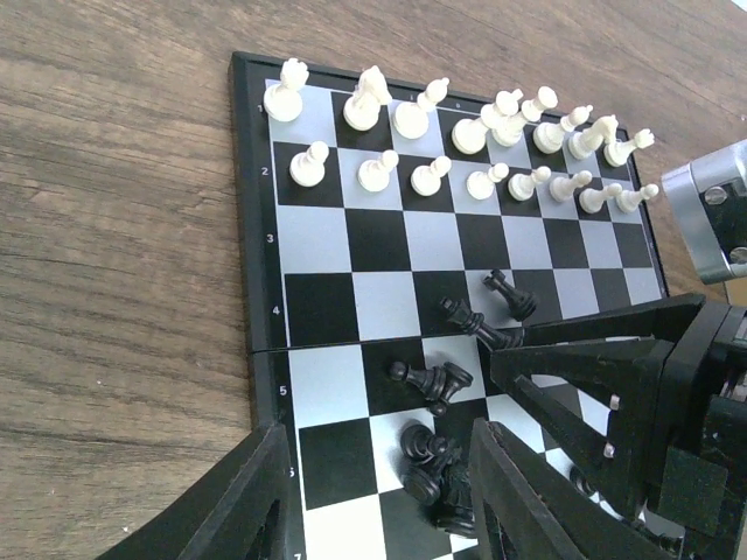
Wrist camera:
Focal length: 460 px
Operator: How far are the tips of the gripper jaws from the black pawn located at (522, 302)? Answer in a sentence.
Robot: The black pawn located at (522, 302) lies roughly 163 millimetres from the fingertips.
Operator: I need to know whether the black-and-grey checked chessboard located at (351, 267) is less than 200 millimetres from the hand's fingertips.
Robot: yep
